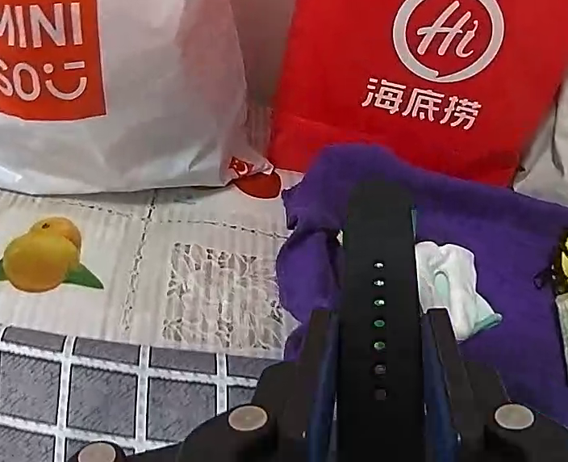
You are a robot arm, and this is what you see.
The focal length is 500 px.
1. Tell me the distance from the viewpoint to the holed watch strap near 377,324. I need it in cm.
Depth: 12.0 cm.
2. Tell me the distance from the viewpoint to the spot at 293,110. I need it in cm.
Depth: 39.0 cm.
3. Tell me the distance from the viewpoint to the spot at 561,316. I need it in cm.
Depth: 31.7 cm.
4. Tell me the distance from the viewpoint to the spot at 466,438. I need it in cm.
Depth: 6.9 cm.
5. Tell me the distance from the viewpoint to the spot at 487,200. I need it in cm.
Depth: 40.4 cm.
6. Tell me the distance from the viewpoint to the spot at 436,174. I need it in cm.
Depth: 40.1 cm.
